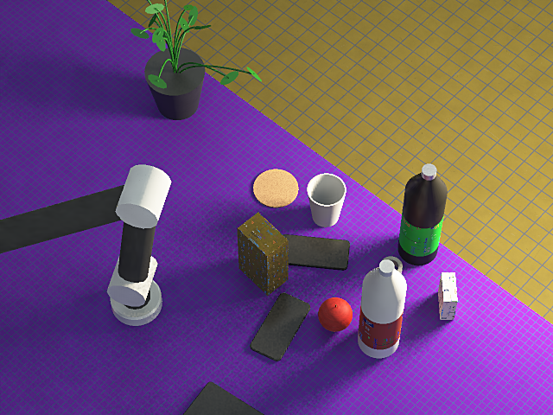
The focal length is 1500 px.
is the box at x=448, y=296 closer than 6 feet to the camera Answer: no
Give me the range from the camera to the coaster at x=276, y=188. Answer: 11.1 feet
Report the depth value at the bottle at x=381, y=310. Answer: 9.8 feet
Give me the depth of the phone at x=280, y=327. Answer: 10.5 feet
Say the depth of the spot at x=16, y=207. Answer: 11.0 feet
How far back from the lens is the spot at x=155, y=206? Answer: 9.2 feet
